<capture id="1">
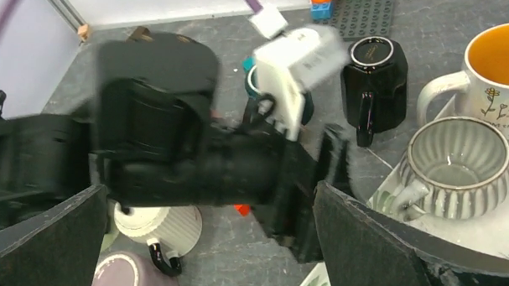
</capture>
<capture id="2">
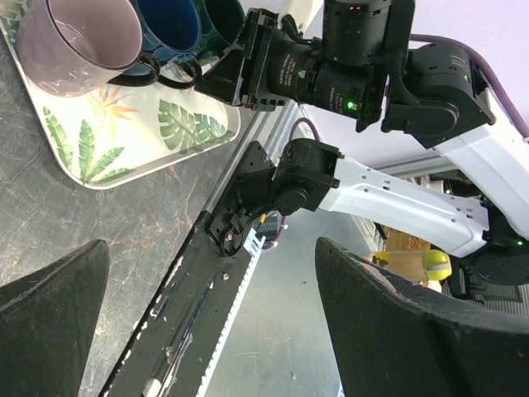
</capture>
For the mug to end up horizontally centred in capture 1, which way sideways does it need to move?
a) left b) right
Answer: a
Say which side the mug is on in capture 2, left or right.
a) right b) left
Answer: b
